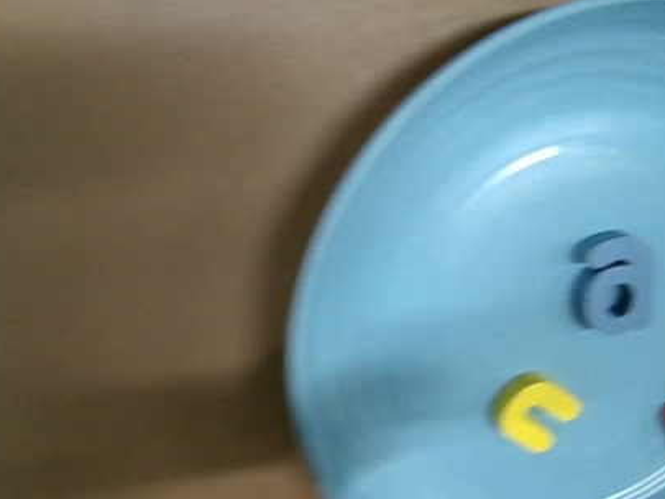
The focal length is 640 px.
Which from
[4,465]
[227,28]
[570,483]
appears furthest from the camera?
[570,483]

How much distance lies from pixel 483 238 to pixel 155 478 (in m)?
0.13

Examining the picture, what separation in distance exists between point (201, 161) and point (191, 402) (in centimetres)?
7.4

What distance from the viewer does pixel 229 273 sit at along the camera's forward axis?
18.8cm

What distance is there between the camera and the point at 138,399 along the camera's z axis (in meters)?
0.19

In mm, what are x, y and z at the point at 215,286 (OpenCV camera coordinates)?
(-34, 11, 188)

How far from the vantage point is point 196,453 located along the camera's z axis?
20.1cm

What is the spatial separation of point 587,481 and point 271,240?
0.475ft

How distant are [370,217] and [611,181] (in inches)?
3.12

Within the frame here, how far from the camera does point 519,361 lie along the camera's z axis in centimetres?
20.6

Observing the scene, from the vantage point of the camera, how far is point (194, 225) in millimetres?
183

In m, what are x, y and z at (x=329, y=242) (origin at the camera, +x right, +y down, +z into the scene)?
(-0.001, -0.002, 0.164)

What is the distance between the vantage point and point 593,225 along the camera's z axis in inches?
7.78

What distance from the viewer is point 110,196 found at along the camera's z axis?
0.582 feet

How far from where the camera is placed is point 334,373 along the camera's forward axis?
7.28 inches

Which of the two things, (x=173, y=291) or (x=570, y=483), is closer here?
(x=173, y=291)

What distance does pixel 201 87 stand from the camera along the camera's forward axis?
0.17 m

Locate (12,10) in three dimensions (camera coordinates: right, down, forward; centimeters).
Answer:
(-7.9, -5.8, 16.3)

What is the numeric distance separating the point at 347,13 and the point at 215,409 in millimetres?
123

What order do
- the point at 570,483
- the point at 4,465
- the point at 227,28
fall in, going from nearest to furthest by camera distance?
the point at 227,28 → the point at 4,465 → the point at 570,483

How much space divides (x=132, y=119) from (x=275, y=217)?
0.05 metres

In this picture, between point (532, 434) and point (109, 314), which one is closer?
point (109, 314)
